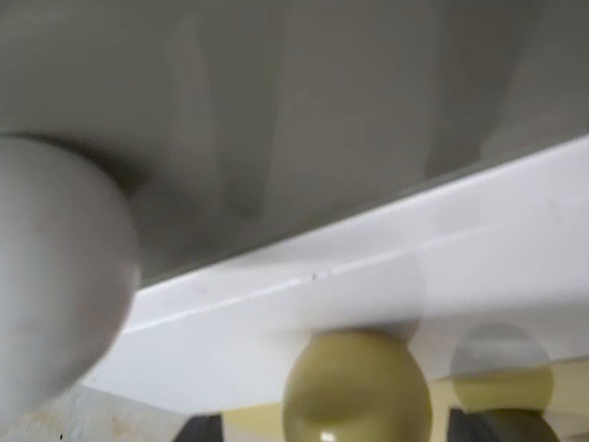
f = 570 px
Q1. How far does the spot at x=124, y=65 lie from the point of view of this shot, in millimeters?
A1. 55 millimeters from the camera.

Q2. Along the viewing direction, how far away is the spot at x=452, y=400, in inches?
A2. 5.5 inches, roughly.

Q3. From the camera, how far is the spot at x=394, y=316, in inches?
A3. I'd say 4.2 inches.

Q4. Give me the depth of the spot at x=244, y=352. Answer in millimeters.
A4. The camera is 130 millimeters from the spot at x=244, y=352.

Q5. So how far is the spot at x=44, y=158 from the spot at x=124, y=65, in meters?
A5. approx 0.016 meters

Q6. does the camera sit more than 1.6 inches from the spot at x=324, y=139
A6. Yes.

